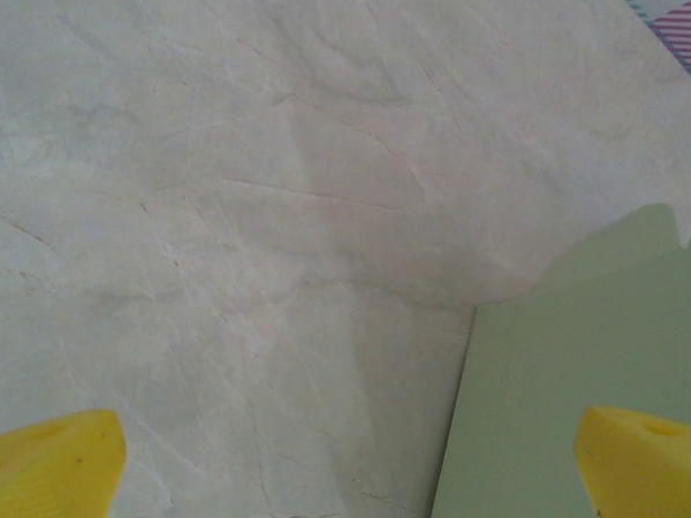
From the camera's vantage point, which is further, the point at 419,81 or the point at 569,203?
the point at 569,203

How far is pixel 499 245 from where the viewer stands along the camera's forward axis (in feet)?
0.982

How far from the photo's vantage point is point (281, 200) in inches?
8.96

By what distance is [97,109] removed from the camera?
19.1 centimetres

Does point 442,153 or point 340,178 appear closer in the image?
point 340,178

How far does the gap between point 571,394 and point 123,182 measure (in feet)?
0.721

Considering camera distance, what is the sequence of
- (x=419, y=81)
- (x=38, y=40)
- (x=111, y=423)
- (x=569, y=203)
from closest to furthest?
(x=111, y=423) < (x=38, y=40) < (x=419, y=81) < (x=569, y=203)

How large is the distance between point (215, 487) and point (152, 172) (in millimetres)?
143

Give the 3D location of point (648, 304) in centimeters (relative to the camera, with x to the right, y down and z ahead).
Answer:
(13.0, 1.9, 19.1)

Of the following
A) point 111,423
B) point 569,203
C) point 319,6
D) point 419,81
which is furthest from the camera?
point 569,203

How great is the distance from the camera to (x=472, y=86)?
0.993 feet

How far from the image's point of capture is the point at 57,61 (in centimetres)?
18.6

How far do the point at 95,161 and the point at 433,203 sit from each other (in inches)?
7.13

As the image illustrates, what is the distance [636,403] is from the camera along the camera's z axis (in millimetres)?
176

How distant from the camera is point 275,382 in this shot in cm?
21.7

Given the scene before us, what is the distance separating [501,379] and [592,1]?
343mm

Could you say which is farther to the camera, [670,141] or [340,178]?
[670,141]

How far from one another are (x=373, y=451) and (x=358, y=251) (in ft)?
0.350

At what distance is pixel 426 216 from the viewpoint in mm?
272

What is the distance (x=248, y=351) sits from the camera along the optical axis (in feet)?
0.694

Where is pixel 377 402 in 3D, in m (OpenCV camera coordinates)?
(0.017, 0.077, 0.242)

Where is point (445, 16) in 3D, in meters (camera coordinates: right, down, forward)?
(0.066, -0.160, 0.297)

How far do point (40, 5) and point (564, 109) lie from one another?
339 mm
